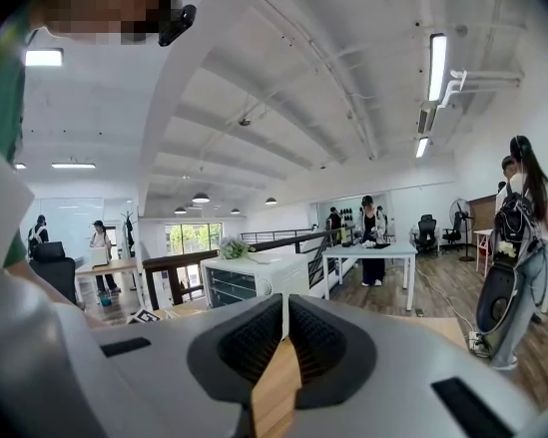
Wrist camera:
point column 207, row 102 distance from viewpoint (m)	2.59
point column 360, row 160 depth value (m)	5.08
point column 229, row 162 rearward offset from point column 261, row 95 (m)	2.86
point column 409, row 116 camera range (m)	2.32
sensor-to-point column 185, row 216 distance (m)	6.24
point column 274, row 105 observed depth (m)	2.62
